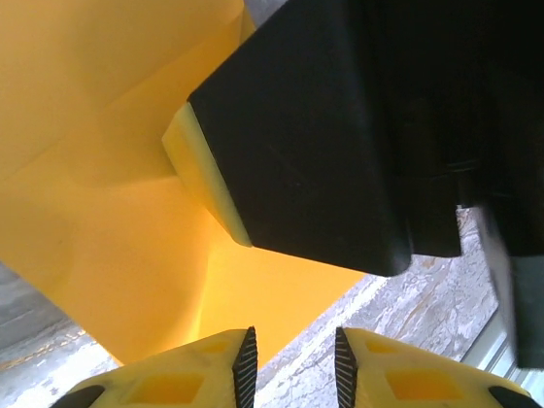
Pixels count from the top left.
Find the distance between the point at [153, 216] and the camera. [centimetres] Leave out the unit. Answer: 12
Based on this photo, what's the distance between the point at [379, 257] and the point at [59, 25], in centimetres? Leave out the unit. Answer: 9
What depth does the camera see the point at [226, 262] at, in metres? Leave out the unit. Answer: 0.13
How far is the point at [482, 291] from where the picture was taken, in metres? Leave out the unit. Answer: 0.23
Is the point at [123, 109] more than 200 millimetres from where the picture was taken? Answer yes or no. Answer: no
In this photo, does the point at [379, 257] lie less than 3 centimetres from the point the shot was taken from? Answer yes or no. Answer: no
